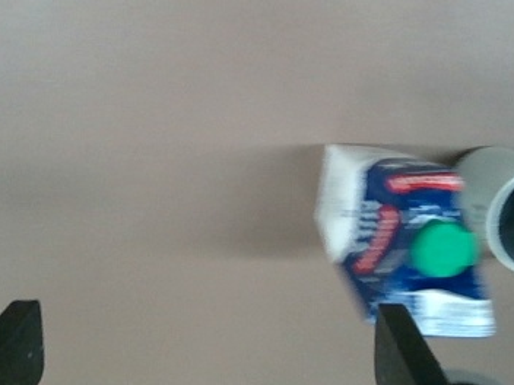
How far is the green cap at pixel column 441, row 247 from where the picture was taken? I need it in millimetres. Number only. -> 307
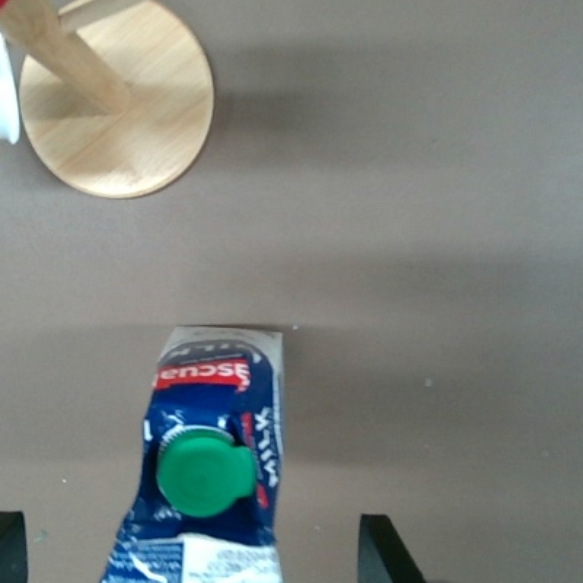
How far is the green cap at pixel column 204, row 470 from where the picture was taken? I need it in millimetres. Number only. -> 206
